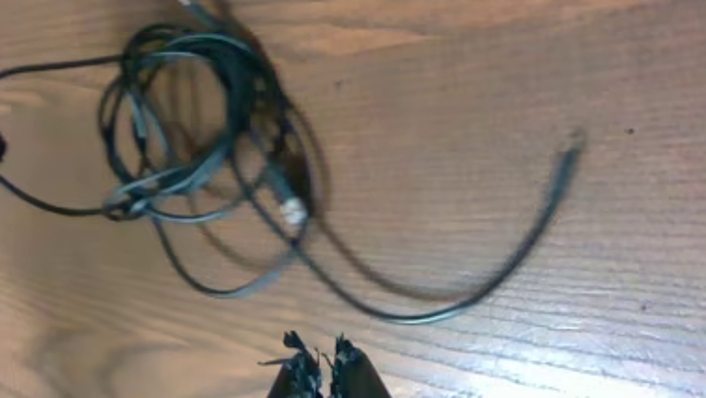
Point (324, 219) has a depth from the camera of 35 centimeters.
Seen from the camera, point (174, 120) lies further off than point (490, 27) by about 11 centimeters.
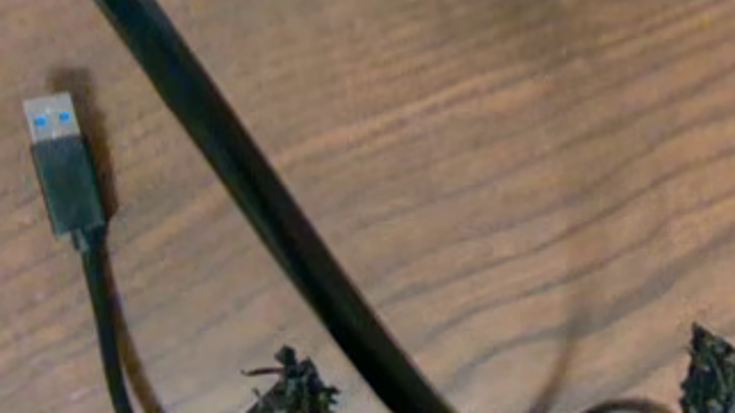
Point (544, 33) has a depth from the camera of 23 centimeters.
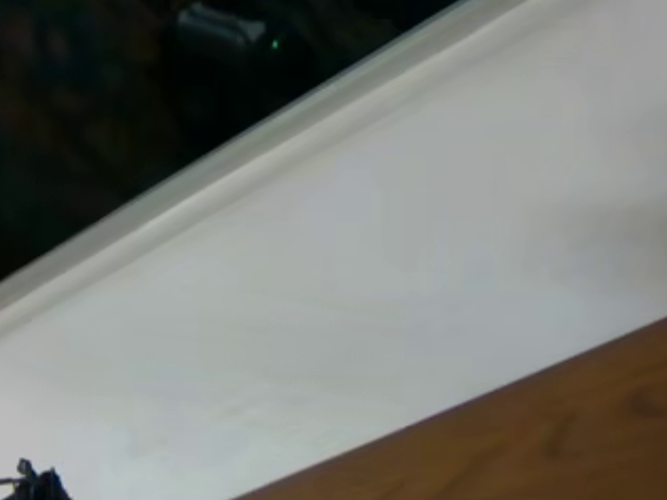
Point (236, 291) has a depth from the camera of 64 centimeters.
